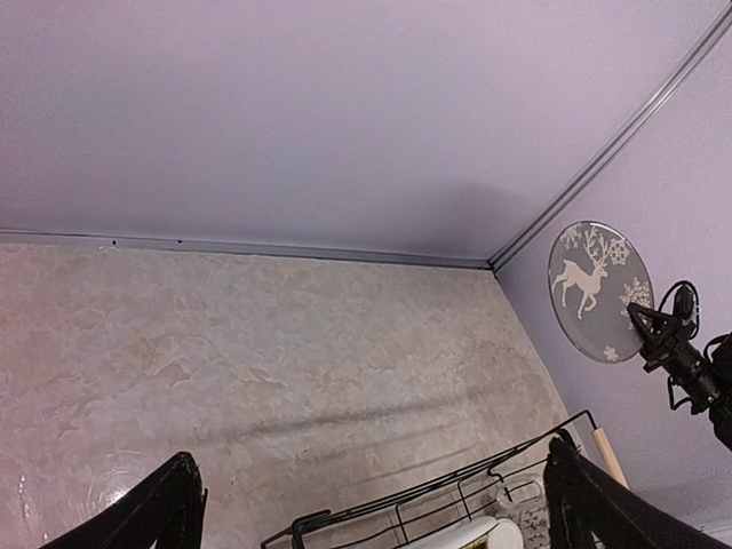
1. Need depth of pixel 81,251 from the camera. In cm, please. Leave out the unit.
45.2
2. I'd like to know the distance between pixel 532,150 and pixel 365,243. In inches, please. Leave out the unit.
14.9
